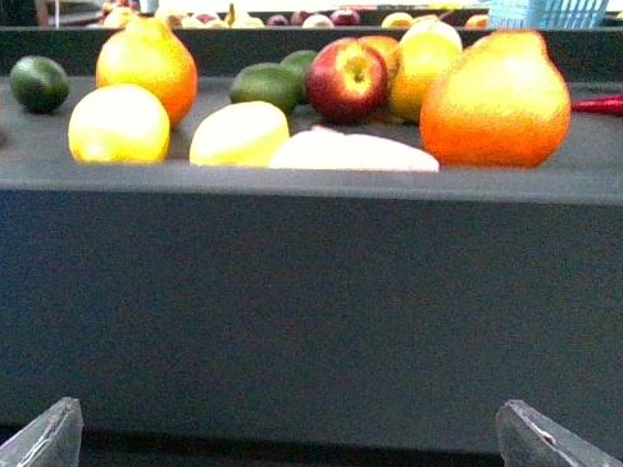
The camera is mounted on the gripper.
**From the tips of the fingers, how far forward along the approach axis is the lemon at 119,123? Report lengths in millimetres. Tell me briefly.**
Roughly 305 mm ahead of the tips.

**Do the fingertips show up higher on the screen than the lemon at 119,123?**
No.

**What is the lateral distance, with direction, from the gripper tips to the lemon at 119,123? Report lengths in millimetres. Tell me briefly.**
It's 98 mm to the left.

